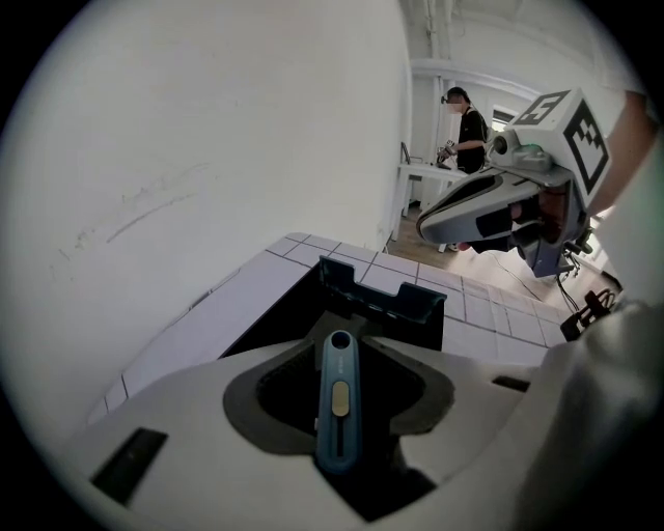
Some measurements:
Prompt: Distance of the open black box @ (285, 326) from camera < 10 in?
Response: yes

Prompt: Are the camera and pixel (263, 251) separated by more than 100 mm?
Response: yes

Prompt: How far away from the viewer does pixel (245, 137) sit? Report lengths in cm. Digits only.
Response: 16.9

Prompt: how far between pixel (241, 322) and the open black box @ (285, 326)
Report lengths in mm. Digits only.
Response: 65

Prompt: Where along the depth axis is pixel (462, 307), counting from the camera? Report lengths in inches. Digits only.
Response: 6.2

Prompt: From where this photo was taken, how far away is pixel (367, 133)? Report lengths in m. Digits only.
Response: 0.490

